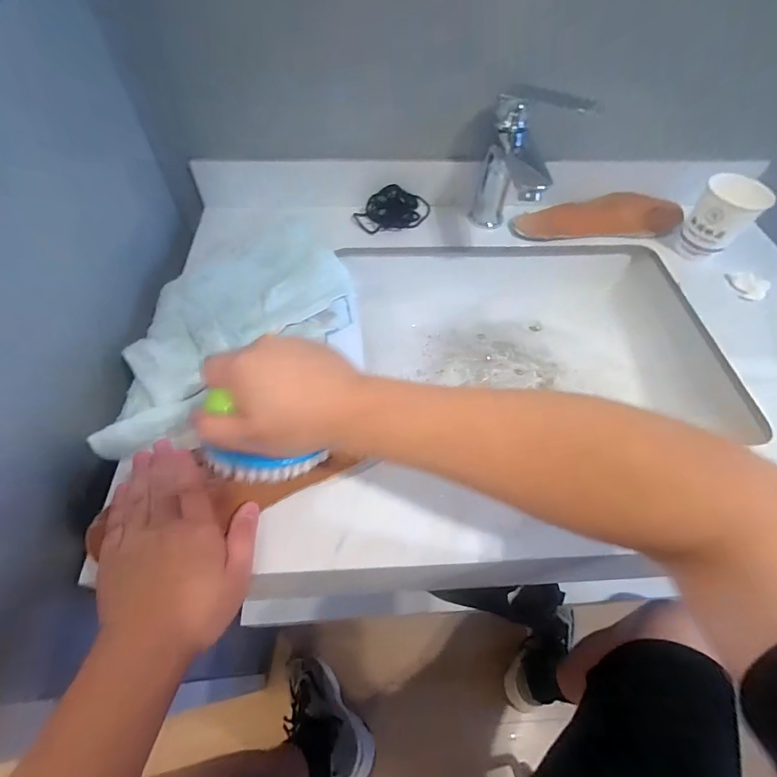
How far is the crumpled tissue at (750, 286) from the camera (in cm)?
50.9
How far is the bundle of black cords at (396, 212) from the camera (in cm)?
55.5
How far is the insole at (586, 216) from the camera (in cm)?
56.5
